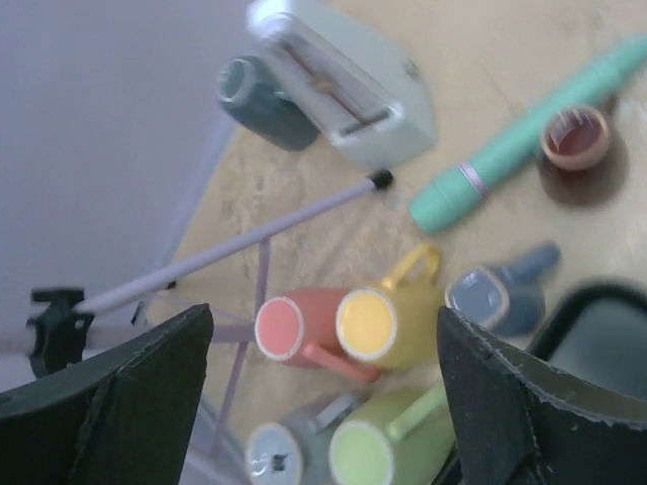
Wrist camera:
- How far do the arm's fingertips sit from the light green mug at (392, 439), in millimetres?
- 208 mm
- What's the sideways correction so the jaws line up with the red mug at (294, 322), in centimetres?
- 3.7 cm left
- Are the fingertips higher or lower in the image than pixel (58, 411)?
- higher
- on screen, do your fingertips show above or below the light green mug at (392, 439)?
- above
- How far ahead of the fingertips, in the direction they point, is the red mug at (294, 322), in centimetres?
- 11.8 cm
